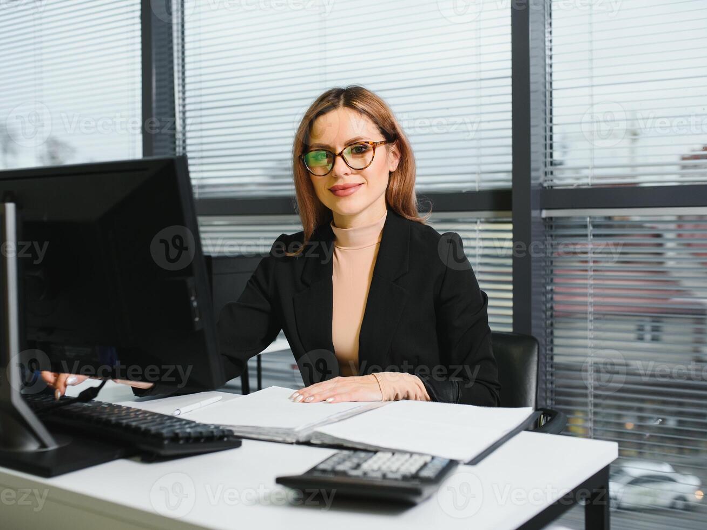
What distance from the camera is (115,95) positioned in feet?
11.3

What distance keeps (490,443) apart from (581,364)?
1.55 meters

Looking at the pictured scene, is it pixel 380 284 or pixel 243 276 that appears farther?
pixel 243 276

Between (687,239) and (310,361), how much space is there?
133cm

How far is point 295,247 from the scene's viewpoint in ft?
6.10

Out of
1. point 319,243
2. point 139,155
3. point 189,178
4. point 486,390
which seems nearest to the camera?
point 189,178

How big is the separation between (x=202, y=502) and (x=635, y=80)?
203 cm

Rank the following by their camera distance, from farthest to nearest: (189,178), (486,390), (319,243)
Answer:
(319,243) > (486,390) > (189,178)

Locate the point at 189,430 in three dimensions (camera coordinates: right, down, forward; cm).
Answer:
(-24, 24, 102)

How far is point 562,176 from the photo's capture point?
2440mm

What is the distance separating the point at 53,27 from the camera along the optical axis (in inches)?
144

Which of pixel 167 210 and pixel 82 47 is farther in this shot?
pixel 82 47

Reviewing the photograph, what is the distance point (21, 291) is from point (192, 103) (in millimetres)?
2432

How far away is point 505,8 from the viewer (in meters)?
2.49

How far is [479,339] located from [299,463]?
745mm

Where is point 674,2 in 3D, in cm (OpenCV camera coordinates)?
(103, -84, 223)

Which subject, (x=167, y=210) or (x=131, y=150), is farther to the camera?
(x=131, y=150)

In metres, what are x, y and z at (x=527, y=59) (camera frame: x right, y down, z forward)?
(0.59, -0.69, 2.34)

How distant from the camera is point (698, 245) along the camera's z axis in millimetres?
2231

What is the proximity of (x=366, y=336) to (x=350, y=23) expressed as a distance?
166cm

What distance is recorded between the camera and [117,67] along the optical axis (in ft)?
11.3

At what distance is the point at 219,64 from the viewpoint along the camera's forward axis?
10.5 feet

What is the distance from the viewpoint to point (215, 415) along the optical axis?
1.21m
